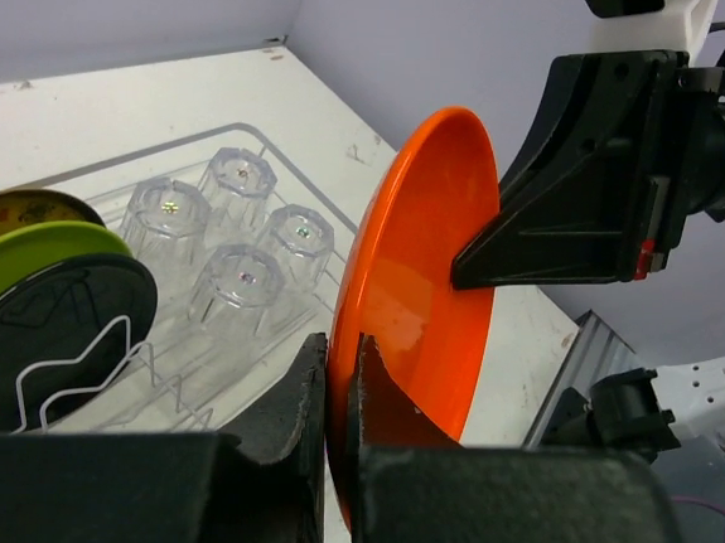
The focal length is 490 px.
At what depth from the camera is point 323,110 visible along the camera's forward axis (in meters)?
0.816

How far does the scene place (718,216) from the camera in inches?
10.76

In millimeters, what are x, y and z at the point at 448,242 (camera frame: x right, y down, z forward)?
(37, -12, 214)

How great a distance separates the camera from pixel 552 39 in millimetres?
690

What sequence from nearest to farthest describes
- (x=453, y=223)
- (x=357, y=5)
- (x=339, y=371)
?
(x=339, y=371) < (x=453, y=223) < (x=357, y=5)

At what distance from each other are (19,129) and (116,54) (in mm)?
206

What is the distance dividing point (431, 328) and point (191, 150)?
49.9cm

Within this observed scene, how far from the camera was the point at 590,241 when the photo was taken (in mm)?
229

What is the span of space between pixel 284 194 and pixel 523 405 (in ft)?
1.354

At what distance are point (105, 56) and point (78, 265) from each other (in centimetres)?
47.7

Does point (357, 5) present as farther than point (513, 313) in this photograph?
Yes

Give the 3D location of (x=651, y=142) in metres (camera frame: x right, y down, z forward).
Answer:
(0.124, -0.055, 0.209)

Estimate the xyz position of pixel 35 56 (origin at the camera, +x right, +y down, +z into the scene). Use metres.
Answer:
(-0.388, -0.256, 0.589)

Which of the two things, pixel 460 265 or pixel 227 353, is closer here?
pixel 460 265

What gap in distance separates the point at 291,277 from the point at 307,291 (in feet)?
0.446

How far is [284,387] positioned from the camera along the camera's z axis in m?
0.101

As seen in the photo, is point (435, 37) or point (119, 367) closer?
point (119, 367)

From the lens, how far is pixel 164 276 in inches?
19.61

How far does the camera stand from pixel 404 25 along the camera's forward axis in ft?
2.632

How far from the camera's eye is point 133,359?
430mm

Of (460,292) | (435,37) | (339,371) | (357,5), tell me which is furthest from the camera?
(357,5)

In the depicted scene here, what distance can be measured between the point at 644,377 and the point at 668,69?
38.8cm

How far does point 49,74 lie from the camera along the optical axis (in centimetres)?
60.7
